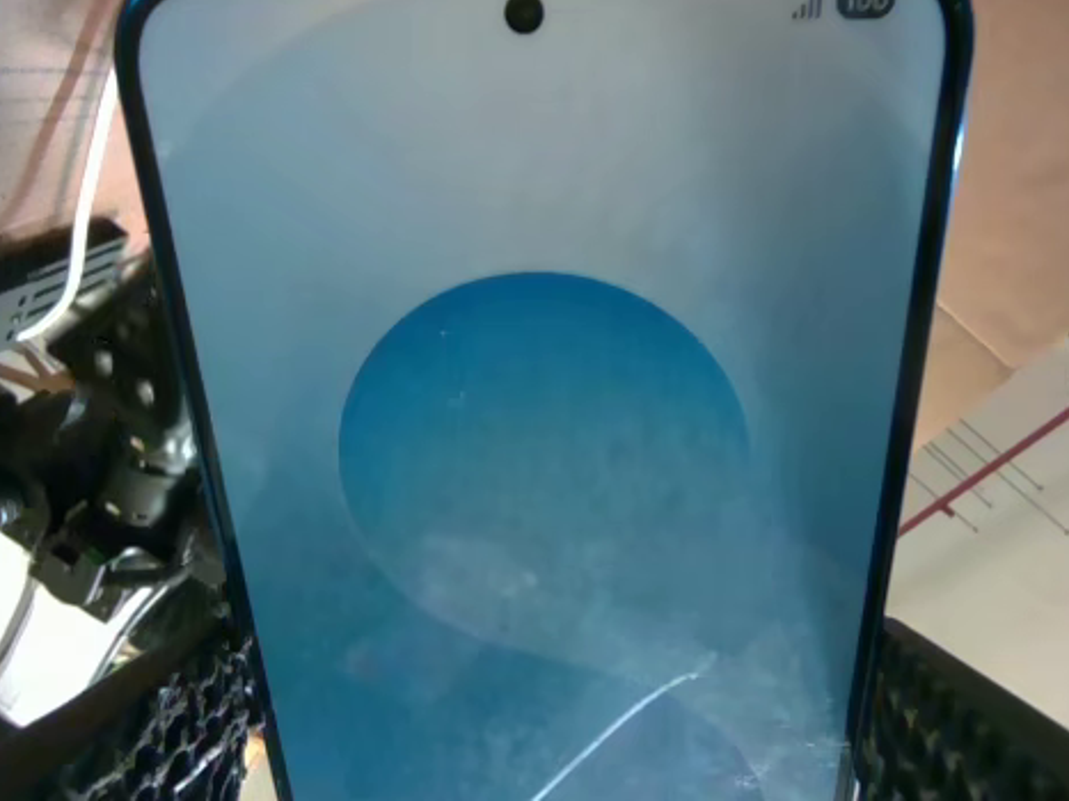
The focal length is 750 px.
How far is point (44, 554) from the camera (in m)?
0.42
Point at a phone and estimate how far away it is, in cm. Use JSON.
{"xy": [548, 204], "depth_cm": 7.1}
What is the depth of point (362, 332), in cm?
7.6
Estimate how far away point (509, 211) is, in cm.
7.2
